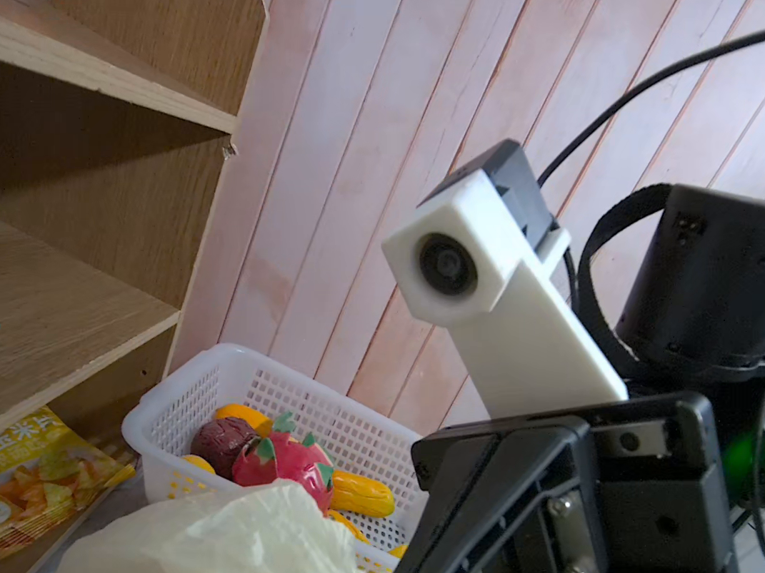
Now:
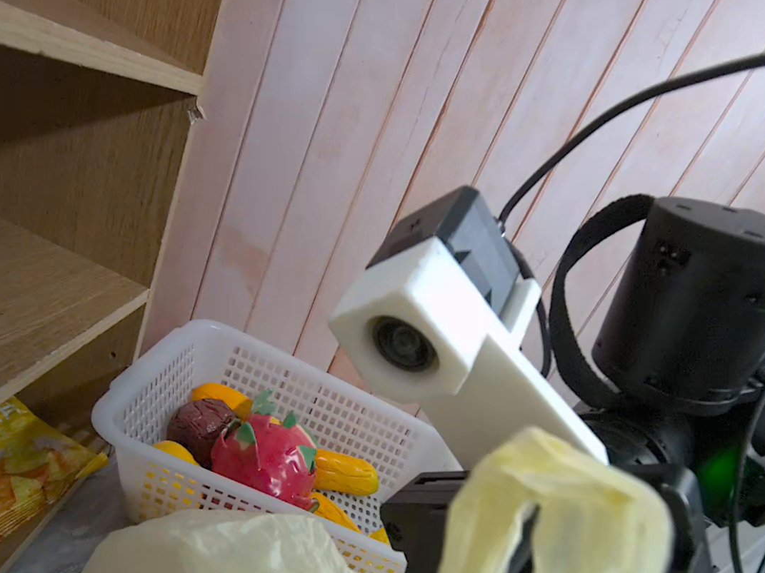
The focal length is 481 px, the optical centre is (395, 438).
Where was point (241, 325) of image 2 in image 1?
[265, 350]
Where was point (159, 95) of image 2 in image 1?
[197, 133]
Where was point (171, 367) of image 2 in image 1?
[197, 386]
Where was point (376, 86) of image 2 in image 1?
[396, 128]
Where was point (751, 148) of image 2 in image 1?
[761, 182]
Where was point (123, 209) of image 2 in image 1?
[160, 237]
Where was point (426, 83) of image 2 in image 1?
[444, 124]
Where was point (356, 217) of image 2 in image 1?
[376, 248]
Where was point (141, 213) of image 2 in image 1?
[176, 240]
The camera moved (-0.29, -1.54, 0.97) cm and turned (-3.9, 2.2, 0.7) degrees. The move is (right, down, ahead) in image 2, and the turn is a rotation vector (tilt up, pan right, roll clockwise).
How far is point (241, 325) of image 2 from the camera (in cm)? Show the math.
Same point in image 1: (265, 350)
Lens distortion: small
With the camera's turn undone = (265, 350) rotated by (3.9, -2.2, -0.7) degrees = (242, 316)
Shift in y = 316 - 325 = -9 px, too small to triangulate
Depth by eye: about 63.6 cm
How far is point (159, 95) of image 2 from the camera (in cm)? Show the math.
Same point in image 1: (197, 133)
Lens distortion: small, but non-square pixels can throw off triangulation
Depth by eye: about 33.2 cm
